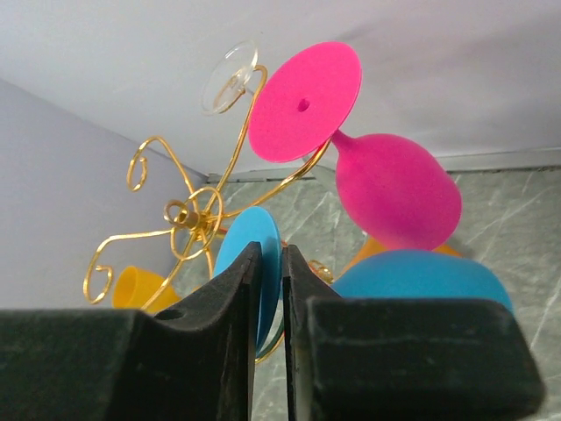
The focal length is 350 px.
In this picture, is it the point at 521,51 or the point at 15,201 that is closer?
the point at 521,51

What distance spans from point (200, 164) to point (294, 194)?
1.011ft

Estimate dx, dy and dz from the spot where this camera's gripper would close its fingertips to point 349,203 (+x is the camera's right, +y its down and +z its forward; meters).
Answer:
(0.048, -0.020, 0.097)

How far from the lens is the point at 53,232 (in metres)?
0.686

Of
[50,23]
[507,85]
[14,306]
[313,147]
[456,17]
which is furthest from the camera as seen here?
[14,306]

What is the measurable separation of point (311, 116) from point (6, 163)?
0.698m

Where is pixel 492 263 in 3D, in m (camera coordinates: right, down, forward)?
(0.241, 0.065, 0.402)

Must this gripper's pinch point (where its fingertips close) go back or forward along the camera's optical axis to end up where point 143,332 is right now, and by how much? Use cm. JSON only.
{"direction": "back", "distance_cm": 11.7}

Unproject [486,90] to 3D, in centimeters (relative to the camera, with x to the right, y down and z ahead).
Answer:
(20.8, -12.2, 35.5)

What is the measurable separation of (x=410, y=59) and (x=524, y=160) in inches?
8.27

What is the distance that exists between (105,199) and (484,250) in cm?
72.8

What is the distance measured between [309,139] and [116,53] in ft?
1.355

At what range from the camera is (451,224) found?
0.873ft

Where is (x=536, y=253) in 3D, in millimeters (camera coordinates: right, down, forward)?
(276, 50, 378)

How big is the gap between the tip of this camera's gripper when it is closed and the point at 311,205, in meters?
0.476

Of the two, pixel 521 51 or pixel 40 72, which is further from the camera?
pixel 40 72

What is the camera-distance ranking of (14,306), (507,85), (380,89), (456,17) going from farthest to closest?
(14,306) > (380,89) > (507,85) > (456,17)

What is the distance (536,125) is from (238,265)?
42.1cm

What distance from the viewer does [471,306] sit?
3.6cm

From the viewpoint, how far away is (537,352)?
0.347 m

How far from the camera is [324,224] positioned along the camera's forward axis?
1.925 feet

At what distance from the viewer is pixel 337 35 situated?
0.335 metres

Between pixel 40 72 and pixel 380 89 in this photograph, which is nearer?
pixel 380 89

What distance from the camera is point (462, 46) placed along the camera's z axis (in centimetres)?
30.9

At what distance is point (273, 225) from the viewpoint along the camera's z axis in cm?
14.4

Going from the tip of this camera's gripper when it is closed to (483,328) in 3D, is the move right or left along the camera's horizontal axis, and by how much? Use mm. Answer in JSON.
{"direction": "right", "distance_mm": 22}

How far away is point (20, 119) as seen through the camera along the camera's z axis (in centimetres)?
64.3
